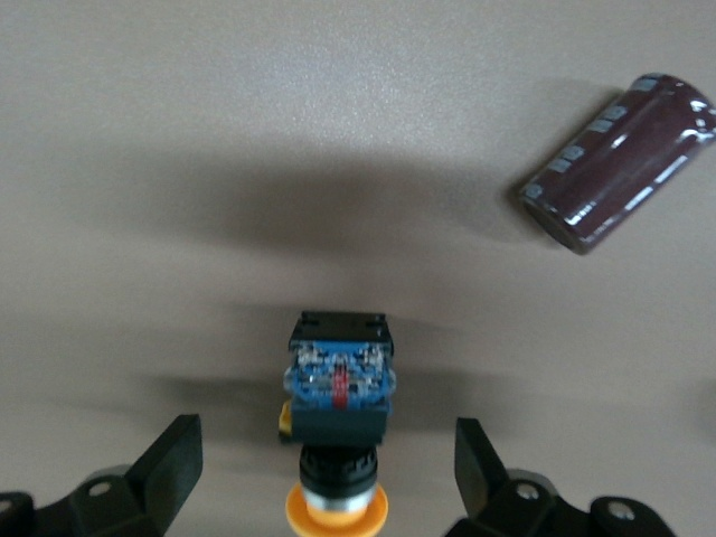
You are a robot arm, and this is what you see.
Please report the distance between the lens and the spot at (24, 302). Use mm. Return JSON. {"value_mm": 164}
Find out if the spot at (450, 106) is farther than 200mm from the camera
Return JSON. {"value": false}
How far into the scene is the spot at (404, 404), counting from the camera? Use mm. Return JSON. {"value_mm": 177}
